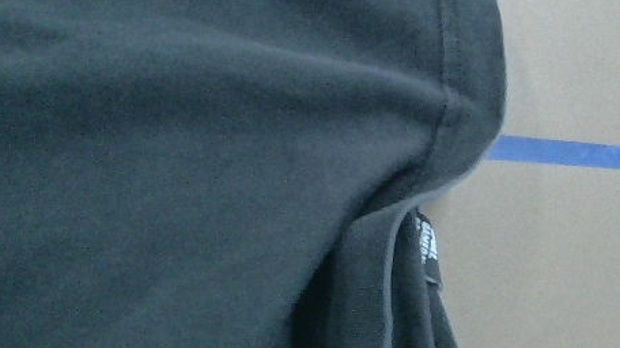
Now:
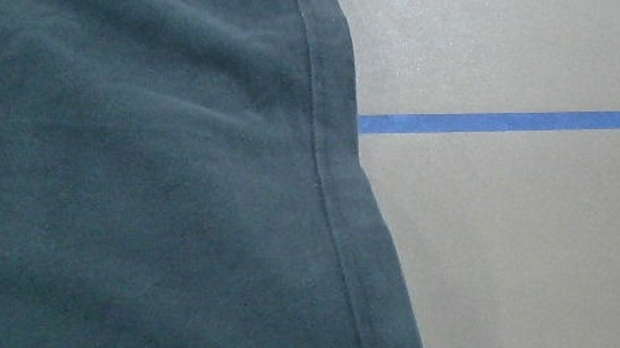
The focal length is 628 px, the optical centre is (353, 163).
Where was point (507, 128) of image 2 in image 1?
out of view
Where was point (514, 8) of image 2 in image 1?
out of view
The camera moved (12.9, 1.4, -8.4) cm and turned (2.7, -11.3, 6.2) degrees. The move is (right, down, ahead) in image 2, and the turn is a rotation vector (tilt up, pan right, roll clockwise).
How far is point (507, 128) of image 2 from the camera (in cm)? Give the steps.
In image 1: out of view, so can't triangulate
Depth: about 31.5 cm
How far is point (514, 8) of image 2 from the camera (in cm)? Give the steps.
In image 1: out of view, so can't triangulate
Depth: about 34.5 cm
